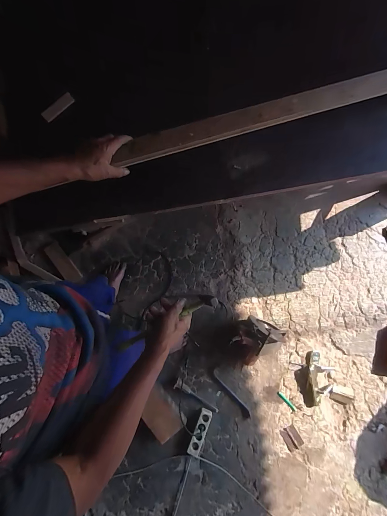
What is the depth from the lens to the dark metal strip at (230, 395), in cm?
124.8
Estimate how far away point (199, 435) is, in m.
1.183
